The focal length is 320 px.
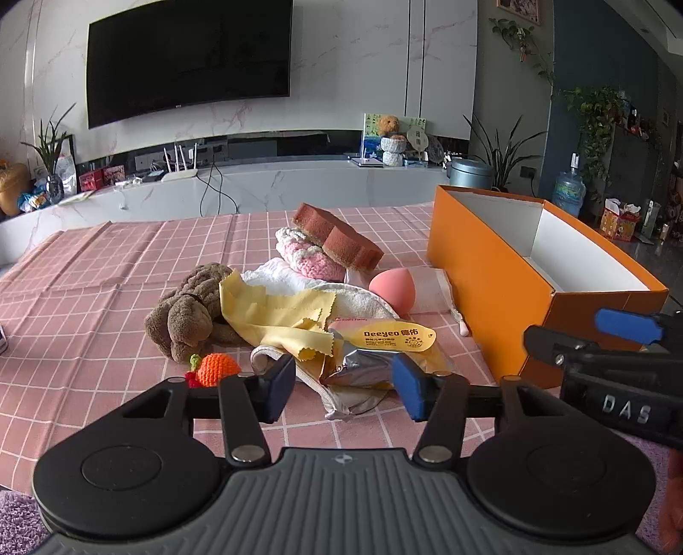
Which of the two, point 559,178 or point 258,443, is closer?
point 258,443

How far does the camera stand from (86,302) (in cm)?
34.4

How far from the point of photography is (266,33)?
1200mm

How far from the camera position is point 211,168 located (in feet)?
4.925

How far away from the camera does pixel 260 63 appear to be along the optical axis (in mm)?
1286

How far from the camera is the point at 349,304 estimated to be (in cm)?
32.0

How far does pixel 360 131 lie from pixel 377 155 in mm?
172

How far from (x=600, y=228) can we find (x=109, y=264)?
2953 mm

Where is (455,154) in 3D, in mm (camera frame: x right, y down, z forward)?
(664, -790, 1738)

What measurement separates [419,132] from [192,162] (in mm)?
1300

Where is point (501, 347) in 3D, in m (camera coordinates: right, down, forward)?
(0.144, 0.057, 0.267)

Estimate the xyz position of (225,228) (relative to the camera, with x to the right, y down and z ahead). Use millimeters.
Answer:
(-225, -106, 566)

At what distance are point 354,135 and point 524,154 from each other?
1297mm

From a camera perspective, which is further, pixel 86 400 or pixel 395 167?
pixel 395 167

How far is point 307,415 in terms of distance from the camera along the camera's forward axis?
0.241 m

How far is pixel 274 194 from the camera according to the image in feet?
5.022

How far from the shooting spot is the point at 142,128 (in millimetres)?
1374

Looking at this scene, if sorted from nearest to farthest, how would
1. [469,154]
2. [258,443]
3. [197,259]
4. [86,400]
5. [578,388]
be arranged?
1. [258,443]
2. [578,388]
3. [86,400]
4. [197,259]
5. [469,154]

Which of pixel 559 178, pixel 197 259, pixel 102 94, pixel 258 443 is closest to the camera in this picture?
pixel 258 443

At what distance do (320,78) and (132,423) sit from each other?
5.992ft

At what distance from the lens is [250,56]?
49.42 inches

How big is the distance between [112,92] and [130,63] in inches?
7.21

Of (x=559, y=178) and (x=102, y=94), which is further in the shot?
(x=559, y=178)
